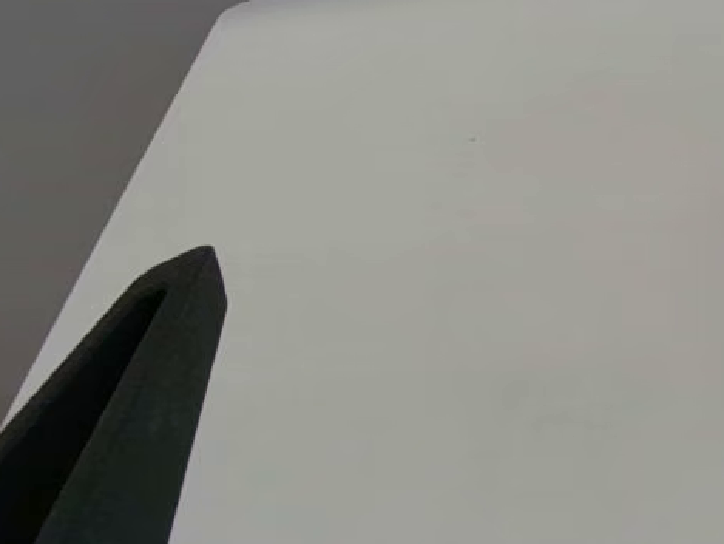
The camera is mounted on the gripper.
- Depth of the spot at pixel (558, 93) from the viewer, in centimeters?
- 56.6 cm
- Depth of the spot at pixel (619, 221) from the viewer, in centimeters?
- 45.8 cm
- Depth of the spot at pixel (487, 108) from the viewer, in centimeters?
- 56.6 cm
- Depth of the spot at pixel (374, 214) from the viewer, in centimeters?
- 50.6 cm
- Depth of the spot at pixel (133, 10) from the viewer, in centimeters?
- 79.2 cm
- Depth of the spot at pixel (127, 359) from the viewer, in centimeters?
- 10.5 cm
